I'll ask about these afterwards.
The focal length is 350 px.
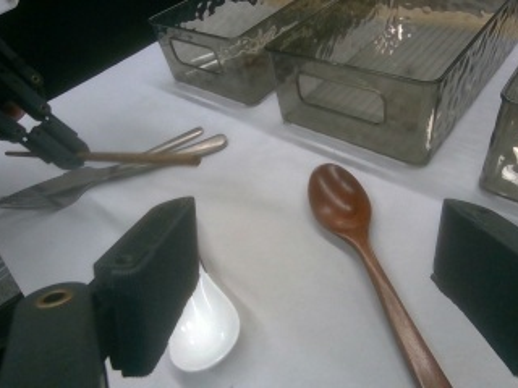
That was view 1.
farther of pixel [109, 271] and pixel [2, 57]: Pixel [2, 57].
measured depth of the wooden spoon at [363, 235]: 0.229m.
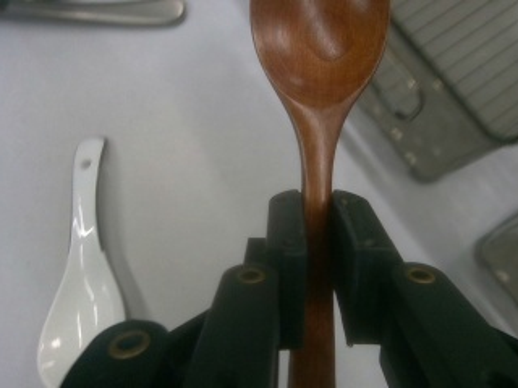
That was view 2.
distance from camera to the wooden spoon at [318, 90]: 0.079m.
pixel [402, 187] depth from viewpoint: 0.197m.
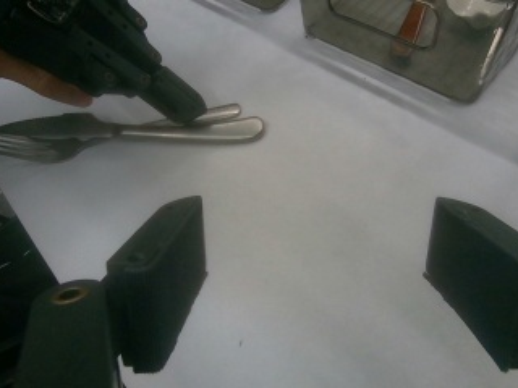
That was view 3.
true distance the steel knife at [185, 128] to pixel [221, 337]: 0.151m.
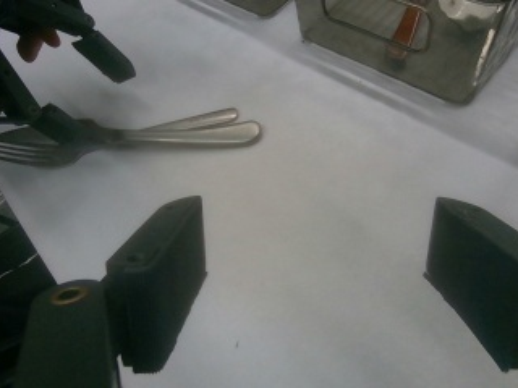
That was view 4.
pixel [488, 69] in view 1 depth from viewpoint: 0.301m.
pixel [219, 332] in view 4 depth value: 0.195m.
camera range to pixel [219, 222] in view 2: 0.203m.
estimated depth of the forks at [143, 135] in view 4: 0.284m.
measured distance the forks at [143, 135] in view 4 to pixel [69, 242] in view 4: 0.095m.
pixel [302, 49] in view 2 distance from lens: 0.076m.
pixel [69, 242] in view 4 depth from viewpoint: 0.252m.
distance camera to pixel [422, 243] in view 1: 0.227m.
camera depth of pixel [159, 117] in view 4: 0.292m.
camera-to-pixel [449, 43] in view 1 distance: 0.384m.
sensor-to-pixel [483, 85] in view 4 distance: 0.224m.
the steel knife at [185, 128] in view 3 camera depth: 0.268m.
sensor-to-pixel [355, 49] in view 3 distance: 0.262m.
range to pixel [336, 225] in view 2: 0.086m.
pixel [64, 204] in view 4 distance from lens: 0.270m.
